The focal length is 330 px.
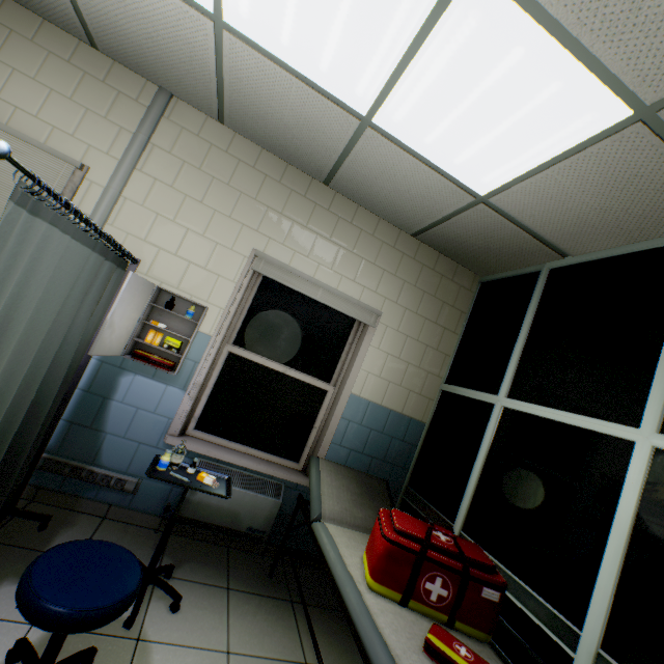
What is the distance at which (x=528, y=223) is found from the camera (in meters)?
2.49

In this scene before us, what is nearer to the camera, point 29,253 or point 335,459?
point 29,253

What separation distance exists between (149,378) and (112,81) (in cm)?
236

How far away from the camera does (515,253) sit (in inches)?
116

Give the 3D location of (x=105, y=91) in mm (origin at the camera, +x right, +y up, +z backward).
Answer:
(-1774, 1879, -2598)

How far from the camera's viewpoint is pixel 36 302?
4.46 feet

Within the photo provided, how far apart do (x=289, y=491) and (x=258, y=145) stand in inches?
123

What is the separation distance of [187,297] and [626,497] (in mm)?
3154

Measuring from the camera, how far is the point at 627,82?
1399mm

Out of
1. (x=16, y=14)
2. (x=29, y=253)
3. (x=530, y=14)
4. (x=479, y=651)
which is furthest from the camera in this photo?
(x=16, y=14)

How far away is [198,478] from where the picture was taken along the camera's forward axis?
2135 millimetres

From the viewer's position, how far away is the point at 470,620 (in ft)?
5.50

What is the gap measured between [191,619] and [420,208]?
3.34 meters

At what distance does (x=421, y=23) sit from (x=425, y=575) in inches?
105

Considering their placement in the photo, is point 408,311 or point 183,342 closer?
point 183,342

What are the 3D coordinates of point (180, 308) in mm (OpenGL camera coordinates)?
(-1258, 193, -2748)

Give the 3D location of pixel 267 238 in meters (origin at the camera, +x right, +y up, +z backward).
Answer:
(-0.58, 0.84, -2.97)

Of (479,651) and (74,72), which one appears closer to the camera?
(479,651)

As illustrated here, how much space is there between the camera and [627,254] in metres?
2.30

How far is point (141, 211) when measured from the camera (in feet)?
8.77

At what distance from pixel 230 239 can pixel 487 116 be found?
206 centimetres

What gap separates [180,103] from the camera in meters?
2.76

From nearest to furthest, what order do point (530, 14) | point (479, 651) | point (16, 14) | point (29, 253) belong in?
point (29, 253) → point (530, 14) → point (479, 651) → point (16, 14)
